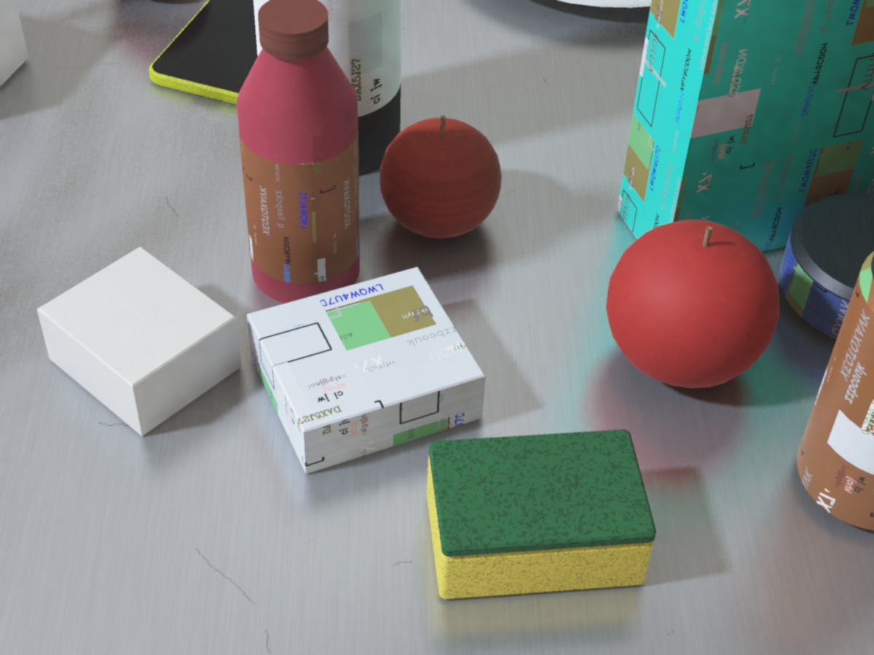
Need to know the nearer one: the point at (x=585, y=327) or the sponge @ (x=537, y=514). Tell me briefly.
Looks like the sponge @ (x=537, y=514).
Is the point at (x=489, y=30) nearer to the camera than the box @ (x=365, y=368), or the other way round? Tell me briefly.
Looks like the box @ (x=365, y=368).
Is the point at (x=851, y=333) in excess of 90 cm from the lens? Yes or no?
No.
When you look at this picture and think about how far things are from the camera, which would you say is nearer, the point at (x=420, y=312) or the point at (x=208, y=54)? Answer in a sentence.
The point at (x=420, y=312) is closest.
What distance separates the bottle @ (x=299, y=156) from the camera? Tell me briefly.
Depth: 60.5 cm.
quick q: the point at (x=46, y=409) under 90 cm from the cam? Yes or no?
Yes.
